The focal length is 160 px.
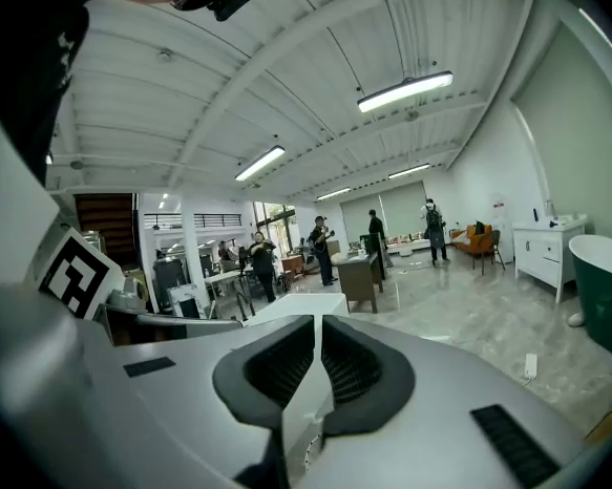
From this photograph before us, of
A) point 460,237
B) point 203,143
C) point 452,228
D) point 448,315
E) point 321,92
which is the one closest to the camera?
point 448,315

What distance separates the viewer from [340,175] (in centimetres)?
442.0

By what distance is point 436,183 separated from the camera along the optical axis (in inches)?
155.10

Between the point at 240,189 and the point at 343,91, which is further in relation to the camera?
the point at 240,189

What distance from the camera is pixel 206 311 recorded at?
2900mm

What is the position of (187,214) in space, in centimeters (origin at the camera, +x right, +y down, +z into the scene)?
(-252.4, -60.7, 293.5)

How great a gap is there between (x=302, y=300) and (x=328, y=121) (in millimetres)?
2559

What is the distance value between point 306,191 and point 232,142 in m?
3.128

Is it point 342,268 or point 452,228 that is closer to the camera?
point 342,268

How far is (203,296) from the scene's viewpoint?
2975 millimetres

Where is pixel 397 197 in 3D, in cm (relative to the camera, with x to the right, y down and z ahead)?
(296.5, -151.5, 456.0)

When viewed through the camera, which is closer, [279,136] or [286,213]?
[279,136]

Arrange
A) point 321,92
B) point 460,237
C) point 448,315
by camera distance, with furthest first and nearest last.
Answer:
1. point 460,237
2. point 321,92
3. point 448,315

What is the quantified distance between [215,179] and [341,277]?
3424mm

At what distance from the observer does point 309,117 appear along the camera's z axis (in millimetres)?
1926

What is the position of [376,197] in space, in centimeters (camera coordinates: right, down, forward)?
(229.5, -152.9, 476.8)

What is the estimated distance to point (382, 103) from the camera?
1335 mm

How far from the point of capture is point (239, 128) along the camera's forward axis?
1910 mm

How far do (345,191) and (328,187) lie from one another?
584 mm

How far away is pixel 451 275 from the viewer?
2.238m

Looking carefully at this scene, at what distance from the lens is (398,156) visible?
3.448m

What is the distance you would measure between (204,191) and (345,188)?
155.42 inches

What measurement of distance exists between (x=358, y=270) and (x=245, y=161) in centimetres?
288.1
